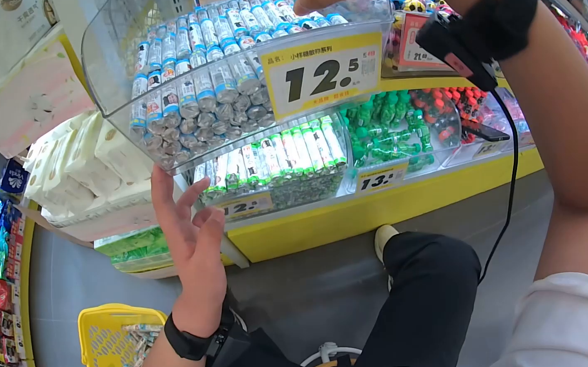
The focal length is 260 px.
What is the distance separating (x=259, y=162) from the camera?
0.407 m

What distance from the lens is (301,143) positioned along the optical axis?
1.320 feet

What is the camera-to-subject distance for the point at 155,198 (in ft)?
0.712

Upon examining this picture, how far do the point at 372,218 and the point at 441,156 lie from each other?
336mm

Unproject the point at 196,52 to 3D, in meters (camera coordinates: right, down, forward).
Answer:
(-0.093, -0.128, 0.209)

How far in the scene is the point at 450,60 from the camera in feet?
0.481

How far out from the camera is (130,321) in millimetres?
539

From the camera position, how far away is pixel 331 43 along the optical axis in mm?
166

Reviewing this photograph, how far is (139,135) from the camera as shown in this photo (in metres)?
0.175

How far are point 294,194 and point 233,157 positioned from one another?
12.3 cm

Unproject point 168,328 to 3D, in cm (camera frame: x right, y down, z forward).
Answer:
(-14.4, 16.4, 22.9)

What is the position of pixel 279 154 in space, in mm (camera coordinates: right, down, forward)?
(-22, -45, 392)

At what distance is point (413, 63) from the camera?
0.238 meters

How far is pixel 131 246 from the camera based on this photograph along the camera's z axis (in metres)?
0.533
